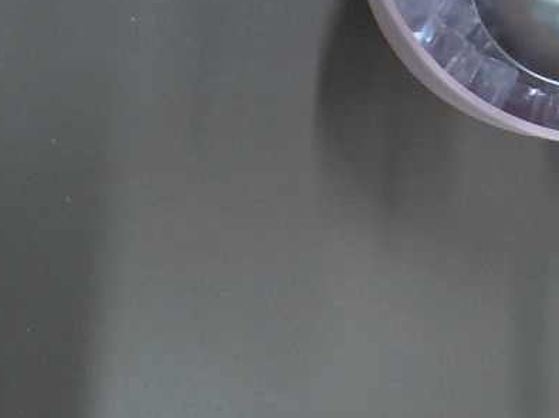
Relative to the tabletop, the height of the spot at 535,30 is 8.3cm.
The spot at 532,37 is 8.1cm above the tabletop.
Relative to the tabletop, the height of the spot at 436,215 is 0.0cm.
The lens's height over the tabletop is 34.5cm.
